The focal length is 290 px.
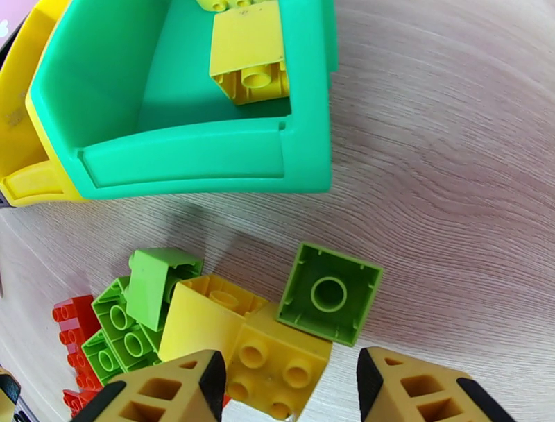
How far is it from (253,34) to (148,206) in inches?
4.09

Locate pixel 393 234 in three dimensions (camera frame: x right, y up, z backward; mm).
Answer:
(46, -7, -120)

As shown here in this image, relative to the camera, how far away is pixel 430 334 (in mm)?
113

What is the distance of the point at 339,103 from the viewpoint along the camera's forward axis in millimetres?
128

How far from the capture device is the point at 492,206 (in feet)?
0.359

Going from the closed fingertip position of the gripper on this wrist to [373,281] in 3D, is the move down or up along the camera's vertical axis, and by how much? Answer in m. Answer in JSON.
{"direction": "up", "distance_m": 0.027}

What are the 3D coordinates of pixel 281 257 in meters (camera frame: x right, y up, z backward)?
(-0.002, -0.017, -0.130)

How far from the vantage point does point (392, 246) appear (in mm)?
119

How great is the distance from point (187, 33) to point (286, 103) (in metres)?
0.089

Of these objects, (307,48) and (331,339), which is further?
(331,339)

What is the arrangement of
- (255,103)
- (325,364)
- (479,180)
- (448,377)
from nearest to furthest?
(448,377) → (325,364) → (479,180) → (255,103)

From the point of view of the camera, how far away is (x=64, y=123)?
92 mm

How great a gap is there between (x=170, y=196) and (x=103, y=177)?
4.2cm

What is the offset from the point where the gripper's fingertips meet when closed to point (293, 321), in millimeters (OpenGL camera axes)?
(0, 12, -10)

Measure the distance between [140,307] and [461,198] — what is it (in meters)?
0.149

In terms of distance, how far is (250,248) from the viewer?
13.3cm

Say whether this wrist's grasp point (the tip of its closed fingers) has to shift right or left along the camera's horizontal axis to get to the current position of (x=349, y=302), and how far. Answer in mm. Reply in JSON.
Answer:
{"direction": "right", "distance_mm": 20}

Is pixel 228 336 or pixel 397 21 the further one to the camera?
pixel 397 21

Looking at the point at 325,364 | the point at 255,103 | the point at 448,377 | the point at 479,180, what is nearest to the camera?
the point at 448,377

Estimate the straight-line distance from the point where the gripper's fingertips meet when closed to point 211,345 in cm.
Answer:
3.2

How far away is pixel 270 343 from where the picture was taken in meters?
0.089

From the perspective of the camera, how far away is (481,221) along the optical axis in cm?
11.1

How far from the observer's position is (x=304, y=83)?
7.1cm

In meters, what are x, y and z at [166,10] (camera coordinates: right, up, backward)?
(-0.085, 0.147, -0.150)

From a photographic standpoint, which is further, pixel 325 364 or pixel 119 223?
pixel 119 223

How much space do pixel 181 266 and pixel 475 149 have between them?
14.6cm

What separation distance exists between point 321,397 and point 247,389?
0.054 m
